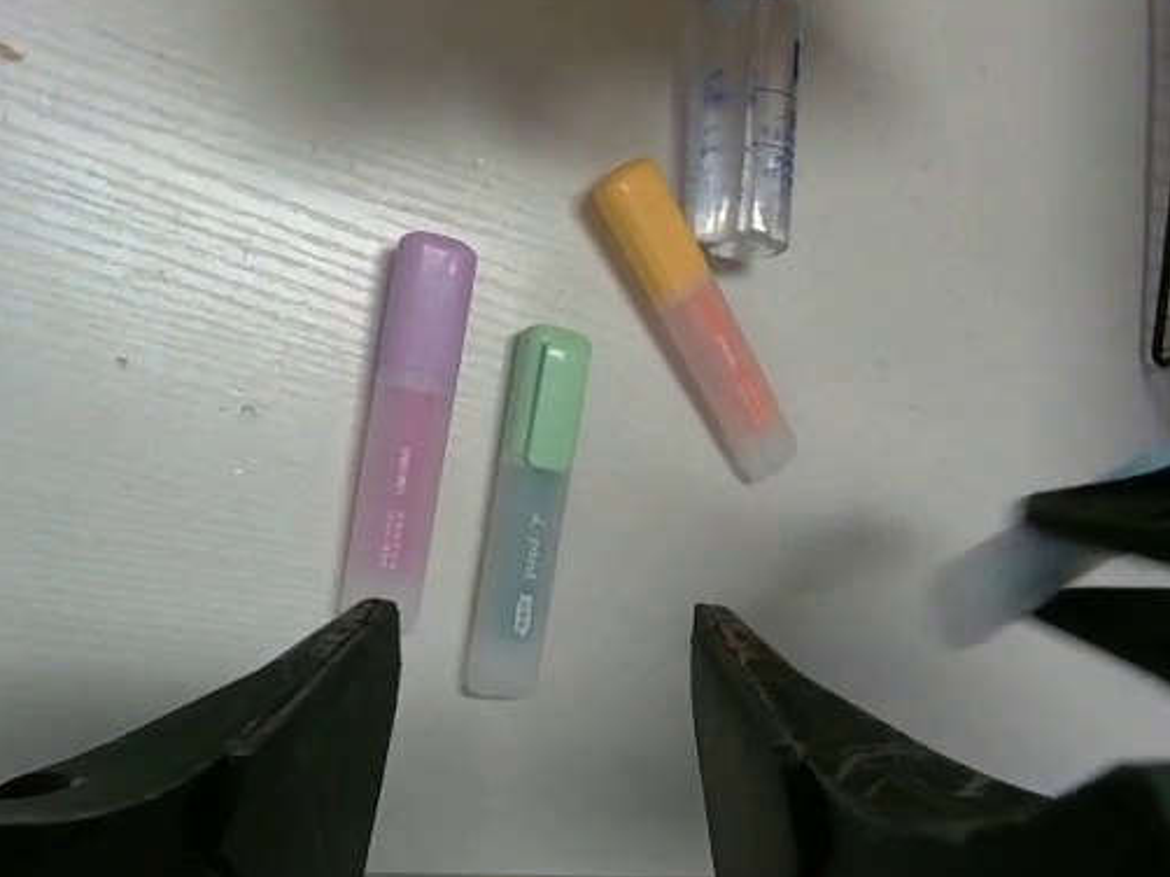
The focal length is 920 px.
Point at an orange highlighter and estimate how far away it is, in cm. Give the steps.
Position in the image: (642, 211)
Opposite edges: (618, 169), (777, 470)
Span in pixels = √((777 − 618)² + (470 − 169)²) = 340 px
Real span ≈ 11.7 cm
Distance = focal length × real span / span in pixels = 920 × 11.7 / 340 = 31.7 cm
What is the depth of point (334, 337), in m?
0.268
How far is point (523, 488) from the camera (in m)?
0.286
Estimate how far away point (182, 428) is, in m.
0.252
